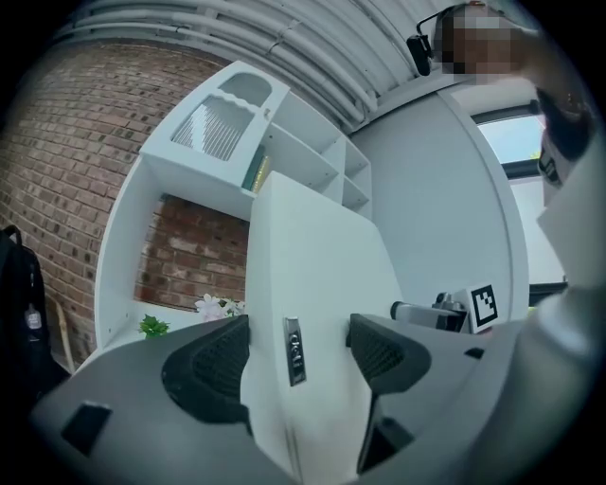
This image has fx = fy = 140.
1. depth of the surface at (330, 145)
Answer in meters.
Roughly 0.821m
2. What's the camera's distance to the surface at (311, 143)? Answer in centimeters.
Roughly 84.4cm
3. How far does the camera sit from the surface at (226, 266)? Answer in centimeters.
Roughly 62.9cm
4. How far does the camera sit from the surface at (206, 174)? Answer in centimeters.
Roughly 31.9cm
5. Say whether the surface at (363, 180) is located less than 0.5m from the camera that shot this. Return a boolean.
False
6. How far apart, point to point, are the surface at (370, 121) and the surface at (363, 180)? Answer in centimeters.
Roughly 105.5cm
